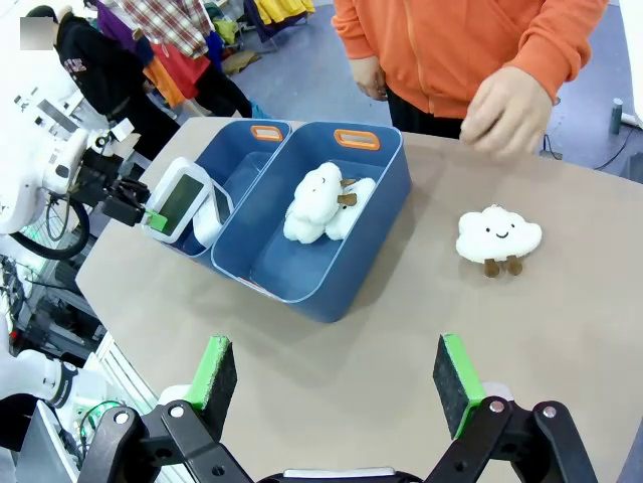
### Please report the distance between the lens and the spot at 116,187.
About 0.502 m from the camera.

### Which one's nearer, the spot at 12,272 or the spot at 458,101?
The spot at 458,101 is the nearer one.

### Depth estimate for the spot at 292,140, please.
Approximately 0.567 m.

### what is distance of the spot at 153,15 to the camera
The camera is 1.268 m from the spot at 153,15.

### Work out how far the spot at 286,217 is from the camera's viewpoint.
Looks like 0.548 m.

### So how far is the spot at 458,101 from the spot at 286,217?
About 0.383 m apart.

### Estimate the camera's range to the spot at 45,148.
Depth: 0.409 m.

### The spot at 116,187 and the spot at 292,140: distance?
Roughly 0.294 m.

